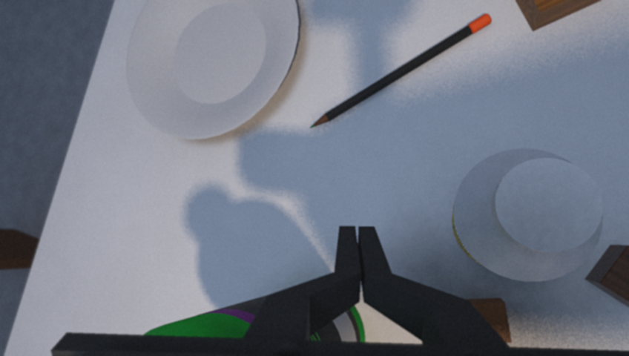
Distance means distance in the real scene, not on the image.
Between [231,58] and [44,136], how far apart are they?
176.2cm

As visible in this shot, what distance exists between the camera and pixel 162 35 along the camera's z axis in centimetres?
34.5

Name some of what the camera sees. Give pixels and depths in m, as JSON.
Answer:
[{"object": "plate", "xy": [208, 61], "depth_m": 0.332}, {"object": "block", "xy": [613, 273], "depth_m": 0.202}, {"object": "cube", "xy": [494, 314], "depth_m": 0.219}, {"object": "pencil", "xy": [406, 68], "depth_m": 0.272}, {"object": "bottle", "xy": [527, 215], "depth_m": 0.125}]

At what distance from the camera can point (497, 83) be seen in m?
0.258

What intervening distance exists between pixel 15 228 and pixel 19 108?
547mm

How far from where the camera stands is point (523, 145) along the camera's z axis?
0.247m

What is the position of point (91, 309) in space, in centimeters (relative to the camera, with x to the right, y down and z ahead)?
(-19.1, 11.3, 33.5)

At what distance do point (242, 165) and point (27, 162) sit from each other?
183.3 cm

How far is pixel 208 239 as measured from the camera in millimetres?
310

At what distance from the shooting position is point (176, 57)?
34.4 cm

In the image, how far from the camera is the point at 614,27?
0.242m

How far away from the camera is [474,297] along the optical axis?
0.243 m

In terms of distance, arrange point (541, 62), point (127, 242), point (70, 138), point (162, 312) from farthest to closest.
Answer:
point (70, 138) > point (127, 242) > point (162, 312) > point (541, 62)

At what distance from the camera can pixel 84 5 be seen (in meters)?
1.745

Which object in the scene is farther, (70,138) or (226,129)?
(70,138)

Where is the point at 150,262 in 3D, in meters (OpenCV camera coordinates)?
(-0.135, 0.070, 0.324)

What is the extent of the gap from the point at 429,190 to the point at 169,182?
0.211m

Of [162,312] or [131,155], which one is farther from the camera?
[131,155]
